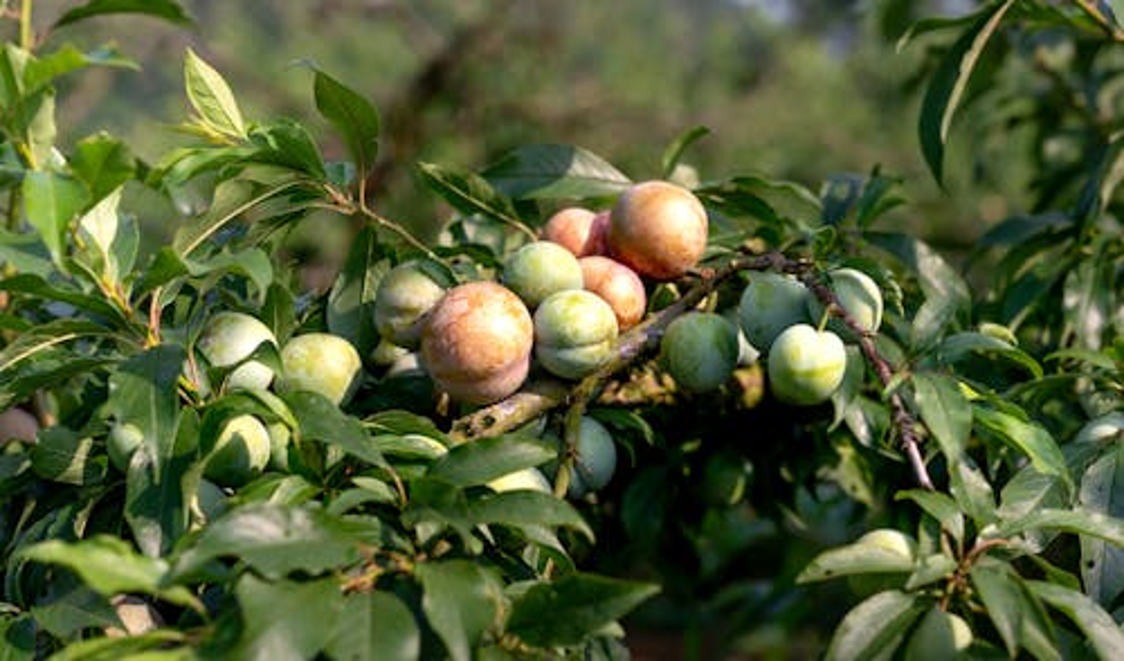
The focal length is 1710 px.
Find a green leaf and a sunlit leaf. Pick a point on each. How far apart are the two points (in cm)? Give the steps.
Green leaf: at (275, 540), depth ≈ 60.7 cm
Sunlit leaf: at (212, 97), depth ≈ 76.7 cm
Difference in the image plane ≈ 18.7 cm
Depth difference = 76.7 − 60.7 = 16.0 cm
Straight-line distance = √(difference in the image plane² + depth difference²) = √(18.7² + 16.0²) = 24.6 cm
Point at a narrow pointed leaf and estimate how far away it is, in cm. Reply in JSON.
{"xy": [574, 608], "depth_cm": 62.7}
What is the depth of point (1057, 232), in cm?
99.9
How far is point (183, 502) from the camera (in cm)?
65.5
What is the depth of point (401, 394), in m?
0.797
